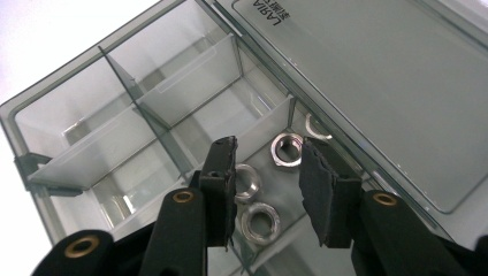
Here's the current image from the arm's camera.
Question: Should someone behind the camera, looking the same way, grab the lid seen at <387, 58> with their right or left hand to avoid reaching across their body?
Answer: Right

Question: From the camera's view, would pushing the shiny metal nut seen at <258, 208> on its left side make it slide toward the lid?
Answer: Yes

